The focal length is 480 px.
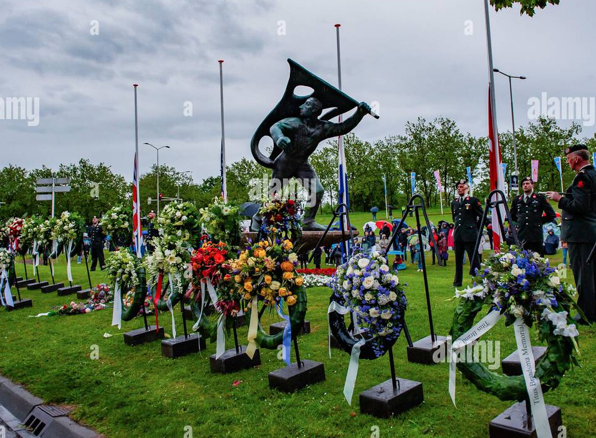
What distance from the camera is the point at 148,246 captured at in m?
11.3

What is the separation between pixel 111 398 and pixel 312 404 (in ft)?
7.86

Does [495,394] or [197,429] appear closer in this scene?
[495,394]

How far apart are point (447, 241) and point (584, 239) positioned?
1275cm

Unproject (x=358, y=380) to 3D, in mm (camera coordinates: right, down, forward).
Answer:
(692, 1871, 5628)

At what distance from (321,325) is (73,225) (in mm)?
8811

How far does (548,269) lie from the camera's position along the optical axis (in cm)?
368

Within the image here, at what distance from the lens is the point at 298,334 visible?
792 centimetres

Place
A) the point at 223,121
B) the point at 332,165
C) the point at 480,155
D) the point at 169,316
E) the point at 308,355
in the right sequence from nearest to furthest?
the point at 308,355
the point at 169,316
the point at 223,121
the point at 480,155
the point at 332,165

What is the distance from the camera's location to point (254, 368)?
6430 millimetres

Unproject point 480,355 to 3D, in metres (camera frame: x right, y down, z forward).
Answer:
(2.08, 1.56, 5.59)

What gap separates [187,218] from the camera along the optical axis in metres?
7.74

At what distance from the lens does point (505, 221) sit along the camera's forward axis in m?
14.3

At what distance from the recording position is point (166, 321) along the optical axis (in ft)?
30.9

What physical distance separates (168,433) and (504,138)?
50.7m

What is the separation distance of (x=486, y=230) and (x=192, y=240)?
28.6 feet

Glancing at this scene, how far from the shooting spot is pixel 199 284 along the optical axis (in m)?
6.82

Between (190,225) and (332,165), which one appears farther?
(332,165)

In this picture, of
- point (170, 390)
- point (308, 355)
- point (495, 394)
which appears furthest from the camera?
point (308, 355)

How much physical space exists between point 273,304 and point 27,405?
3161 mm

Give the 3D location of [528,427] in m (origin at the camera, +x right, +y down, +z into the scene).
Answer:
(1.78, 1.61, 3.79)

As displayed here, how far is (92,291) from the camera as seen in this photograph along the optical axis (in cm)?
1221

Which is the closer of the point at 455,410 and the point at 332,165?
the point at 455,410
